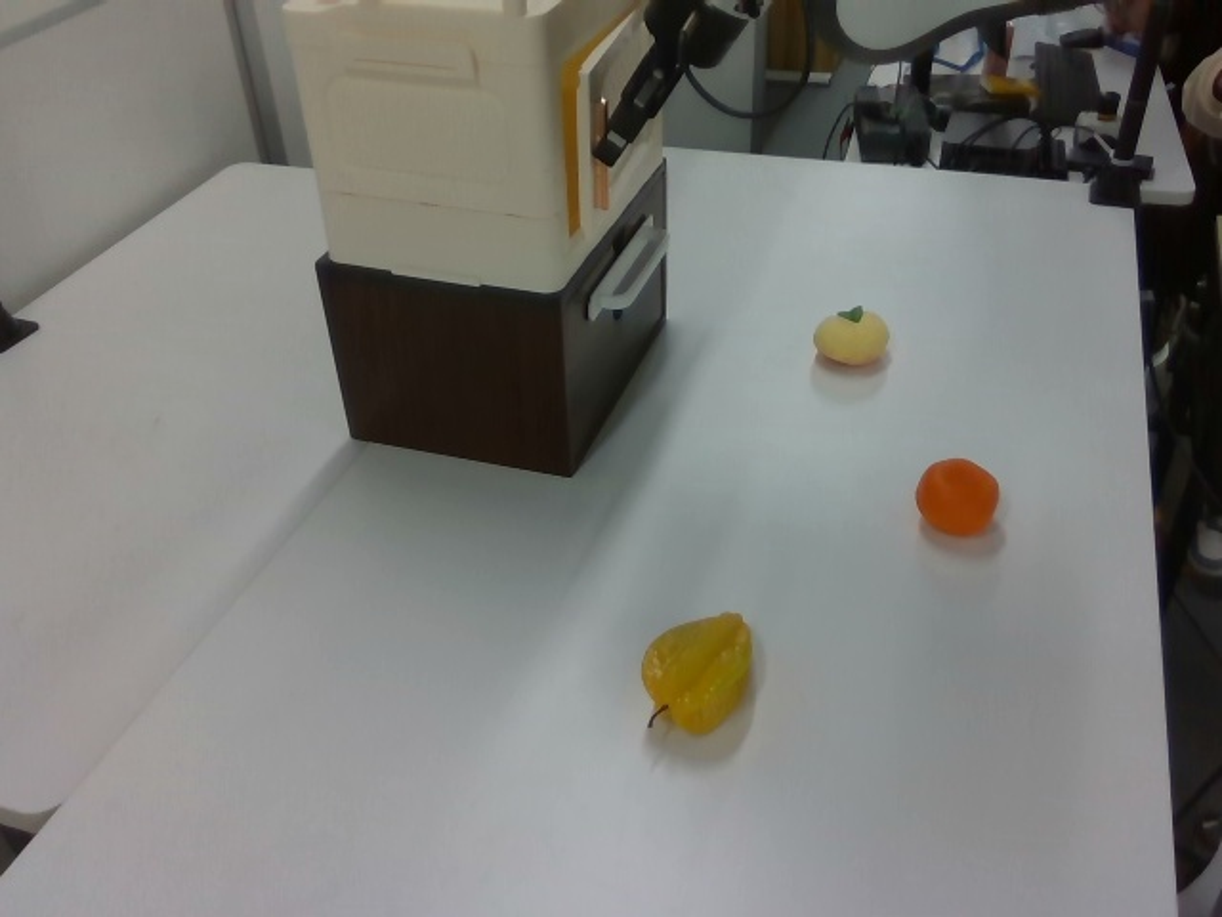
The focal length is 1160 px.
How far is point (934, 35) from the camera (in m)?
0.799
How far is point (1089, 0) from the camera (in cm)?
77.9
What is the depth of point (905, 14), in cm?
78.0
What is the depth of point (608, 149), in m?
1.022
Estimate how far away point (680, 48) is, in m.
0.925
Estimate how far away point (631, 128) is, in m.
0.984
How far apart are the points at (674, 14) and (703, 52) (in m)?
0.037
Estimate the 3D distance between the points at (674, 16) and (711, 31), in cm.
3.1
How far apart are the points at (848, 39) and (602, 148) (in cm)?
27.6
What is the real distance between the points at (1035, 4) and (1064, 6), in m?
0.020
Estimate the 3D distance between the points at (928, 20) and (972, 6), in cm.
3.0
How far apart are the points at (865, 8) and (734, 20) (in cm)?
16.5
